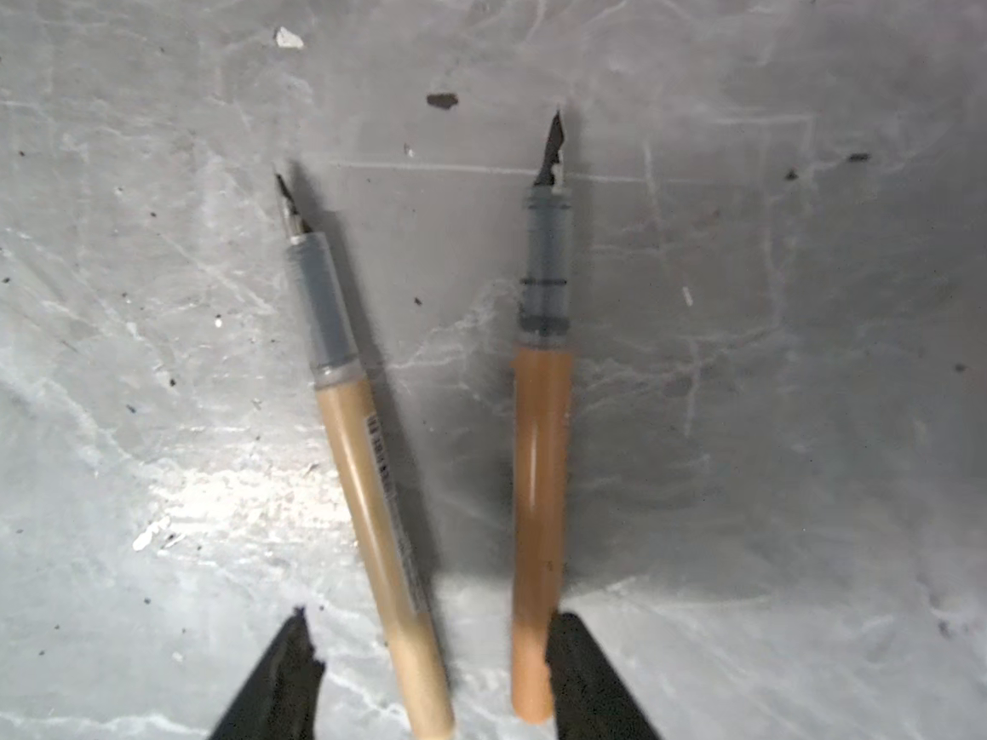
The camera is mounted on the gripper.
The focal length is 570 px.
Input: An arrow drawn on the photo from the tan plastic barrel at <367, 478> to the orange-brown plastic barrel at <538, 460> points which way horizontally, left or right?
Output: Right
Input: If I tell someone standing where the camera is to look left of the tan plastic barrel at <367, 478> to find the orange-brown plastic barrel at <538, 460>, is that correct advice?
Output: No
